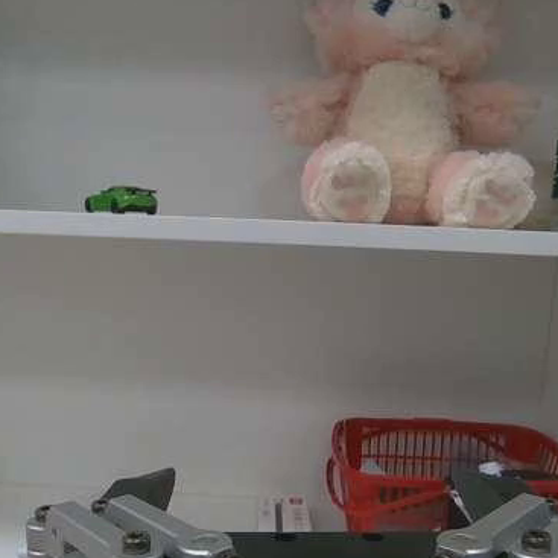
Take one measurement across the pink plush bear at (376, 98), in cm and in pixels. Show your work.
Real span: about 23.5 cm
Opposite edges: (277, 98), (531, 98)
Span in pixels = 531 - 277 = 254 px
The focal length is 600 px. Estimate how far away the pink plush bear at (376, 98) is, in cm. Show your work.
Depth = focal length * real span / span in pixels = 600 * 23.5 / 254 = 55.5 cm
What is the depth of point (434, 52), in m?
0.55
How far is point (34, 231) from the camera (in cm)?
47.1
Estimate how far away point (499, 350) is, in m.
0.72
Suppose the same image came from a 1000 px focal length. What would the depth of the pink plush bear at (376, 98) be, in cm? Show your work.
Depth = focal length * real span / span in pixels = 1000 * 23.5 / 254 = 92.5 cm
